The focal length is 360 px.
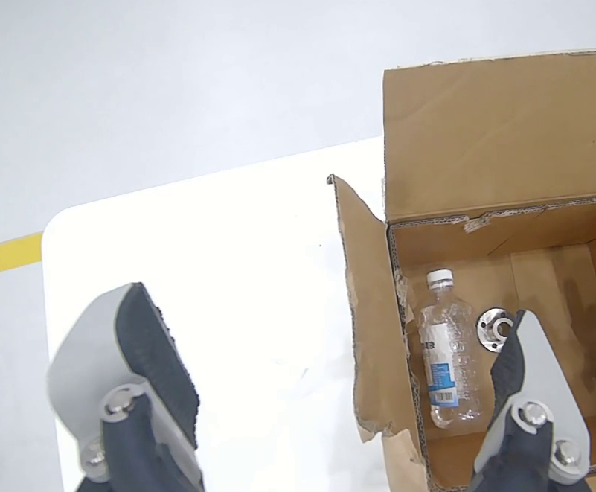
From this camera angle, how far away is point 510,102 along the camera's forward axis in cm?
26.2

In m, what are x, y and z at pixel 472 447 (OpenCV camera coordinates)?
(0.188, 0.216, 0.338)

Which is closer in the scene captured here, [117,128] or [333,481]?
[333,481]

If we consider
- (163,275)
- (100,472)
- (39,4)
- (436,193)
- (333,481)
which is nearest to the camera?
(100,472)

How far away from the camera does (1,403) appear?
1104 mm

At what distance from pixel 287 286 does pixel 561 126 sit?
1.119ft

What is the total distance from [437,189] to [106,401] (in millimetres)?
290

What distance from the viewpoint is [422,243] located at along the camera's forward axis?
0.373 metres

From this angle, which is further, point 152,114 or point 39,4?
point 39,4

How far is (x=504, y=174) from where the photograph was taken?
29.6 centimetres

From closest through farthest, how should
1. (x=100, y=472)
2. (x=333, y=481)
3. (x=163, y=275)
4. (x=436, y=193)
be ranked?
(x=100, y=472) < (x=436, y=193) < (x=333, y=481) < (x=163, y=275)

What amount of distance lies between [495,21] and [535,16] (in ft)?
0.533

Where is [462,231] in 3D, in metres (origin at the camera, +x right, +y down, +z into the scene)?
(0.166, -0.016, 0.348)

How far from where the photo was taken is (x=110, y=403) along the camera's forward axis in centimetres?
8.2

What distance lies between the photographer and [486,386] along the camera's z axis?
40.5cm

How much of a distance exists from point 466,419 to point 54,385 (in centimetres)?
44.2

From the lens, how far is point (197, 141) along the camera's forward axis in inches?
51.52

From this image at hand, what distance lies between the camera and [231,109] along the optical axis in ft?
4.368

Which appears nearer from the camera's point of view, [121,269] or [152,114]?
[121,269]

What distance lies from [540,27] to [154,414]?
1756 millimetres

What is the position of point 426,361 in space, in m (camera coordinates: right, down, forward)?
(0.156, 0.138, 0.404)

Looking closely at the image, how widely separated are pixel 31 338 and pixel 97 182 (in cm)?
55.2

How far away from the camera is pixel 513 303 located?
1.415ft
